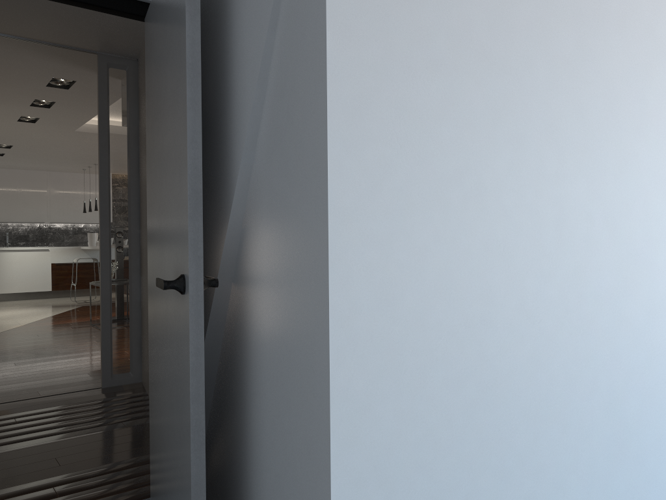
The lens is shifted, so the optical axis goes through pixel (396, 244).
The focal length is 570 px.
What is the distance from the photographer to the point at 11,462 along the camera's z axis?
2.84 meters

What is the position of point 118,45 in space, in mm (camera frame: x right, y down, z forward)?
(-2000, -1427, 4120)

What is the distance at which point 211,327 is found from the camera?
6.47ft

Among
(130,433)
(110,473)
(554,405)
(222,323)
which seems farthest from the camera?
(130,433)

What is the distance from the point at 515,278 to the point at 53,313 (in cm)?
925

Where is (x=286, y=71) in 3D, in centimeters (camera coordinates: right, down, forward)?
(-27, -42, 140)

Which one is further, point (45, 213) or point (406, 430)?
point (45, 213)

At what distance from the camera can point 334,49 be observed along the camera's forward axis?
119cm

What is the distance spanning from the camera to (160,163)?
2.07 m

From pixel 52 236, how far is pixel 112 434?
10.1 meters

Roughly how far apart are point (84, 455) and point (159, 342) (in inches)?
49.8

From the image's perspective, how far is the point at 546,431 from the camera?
4.95 feet

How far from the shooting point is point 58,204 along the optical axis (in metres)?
11.5

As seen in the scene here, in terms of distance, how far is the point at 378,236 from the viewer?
4.09 ft

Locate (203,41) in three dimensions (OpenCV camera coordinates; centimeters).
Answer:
(-66, -69, 197)

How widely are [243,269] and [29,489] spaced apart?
5.57ft

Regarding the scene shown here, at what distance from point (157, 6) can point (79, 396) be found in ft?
10.1

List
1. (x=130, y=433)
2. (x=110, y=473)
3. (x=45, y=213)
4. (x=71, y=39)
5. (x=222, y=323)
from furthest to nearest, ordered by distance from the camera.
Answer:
(x=45, y=213), (x=71, y=39), (x=130, y=433), (x=110, y=473), (x=222, y=323)

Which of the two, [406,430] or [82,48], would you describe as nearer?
[406,430]

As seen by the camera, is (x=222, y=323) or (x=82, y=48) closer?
(x=222, y=323)

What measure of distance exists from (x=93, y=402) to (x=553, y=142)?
3693 mm

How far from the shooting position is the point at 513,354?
1450mm

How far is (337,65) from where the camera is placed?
3.92ft
